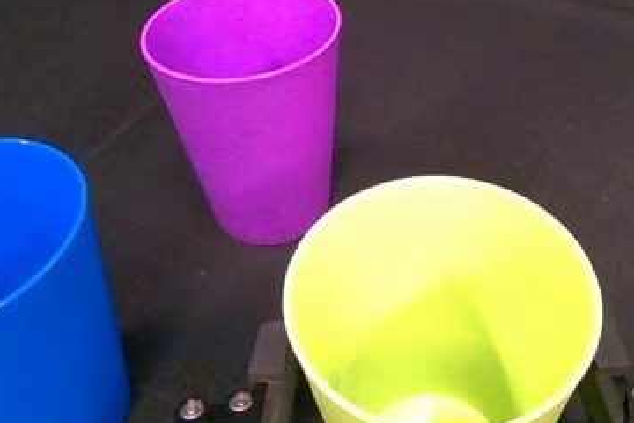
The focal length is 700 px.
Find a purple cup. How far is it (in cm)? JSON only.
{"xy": [245, 103], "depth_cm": 20.4}
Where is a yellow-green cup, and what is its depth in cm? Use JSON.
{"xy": [441, 326], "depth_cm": 17.9}
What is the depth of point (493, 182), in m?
0.283
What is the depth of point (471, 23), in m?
0.377
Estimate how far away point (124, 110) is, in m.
0.323
